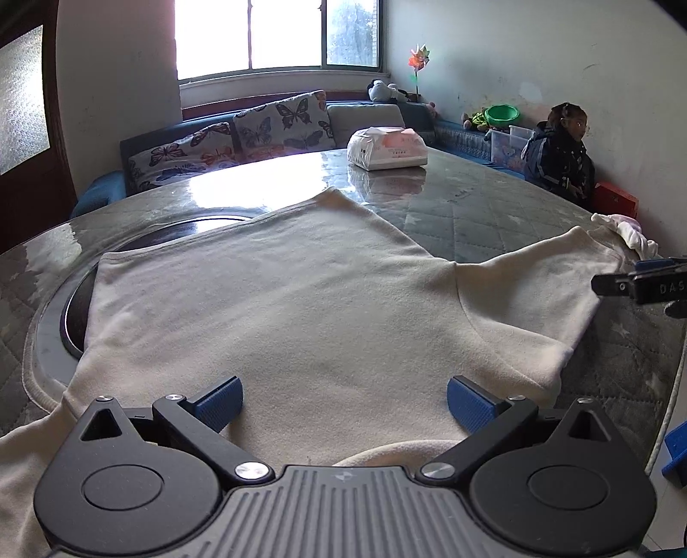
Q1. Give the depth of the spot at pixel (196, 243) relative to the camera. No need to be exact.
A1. 297 millimeters

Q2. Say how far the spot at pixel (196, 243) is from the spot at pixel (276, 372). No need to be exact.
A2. 199 millimeters

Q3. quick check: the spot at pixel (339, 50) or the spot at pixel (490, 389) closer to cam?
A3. the spot at pixel (490, 389)

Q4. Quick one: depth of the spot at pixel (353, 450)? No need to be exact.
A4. 130 millimeters

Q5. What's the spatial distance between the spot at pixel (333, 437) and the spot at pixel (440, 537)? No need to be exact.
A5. 100 millimeters

